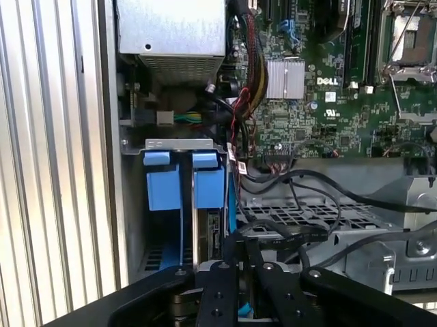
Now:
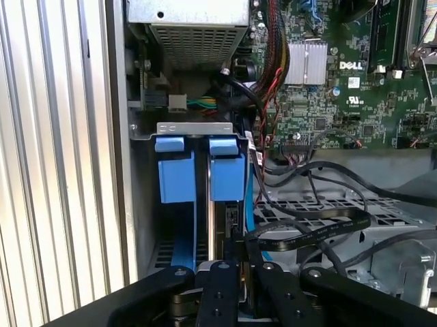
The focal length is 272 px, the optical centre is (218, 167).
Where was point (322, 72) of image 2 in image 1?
[301, 87]
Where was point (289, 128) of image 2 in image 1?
[271, 139]
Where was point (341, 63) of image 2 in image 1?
[318, 78]
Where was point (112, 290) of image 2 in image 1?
[106, 292]
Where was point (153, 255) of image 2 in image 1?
[143, 259]
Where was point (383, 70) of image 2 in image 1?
[356, 86]
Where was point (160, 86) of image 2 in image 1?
[149, 104]
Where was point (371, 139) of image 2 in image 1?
[348, 148]
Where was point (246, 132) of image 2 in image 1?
[228, 144]
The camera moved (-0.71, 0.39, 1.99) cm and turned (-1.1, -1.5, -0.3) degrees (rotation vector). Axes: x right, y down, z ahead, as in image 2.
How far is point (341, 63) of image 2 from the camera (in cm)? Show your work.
In image 1: (318, 78)
Lens distortion: small
Corrected for the turn = (318, 78) rotated by (1.1, 1.5, 0.3) degrees = (327, 72)
Disparity in x = 327 − 341 = -14 px
Pixels from centre = 327 − 218 = 109 px
Depth = (focal length × move right − pixels from centre × move ahead) ÷ disparity = (272 × (-0.71) − 109 × 1.99) ÷ (-14) = (-193.12 − 216.91) ÷ (-14) = -410.03 ÷ (-14) = 29.3 cm
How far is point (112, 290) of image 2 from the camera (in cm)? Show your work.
In image 1: (106, 292)
Lens distortion: small
Corrected for the turn = (106, 292) rotated by (1.1, 1.5, 0.3) degrees = (115, 284)
Disparity in y = 284 − 290 = -6 px, too small to triangulate
Depth by eye ≈ 33.9 cm
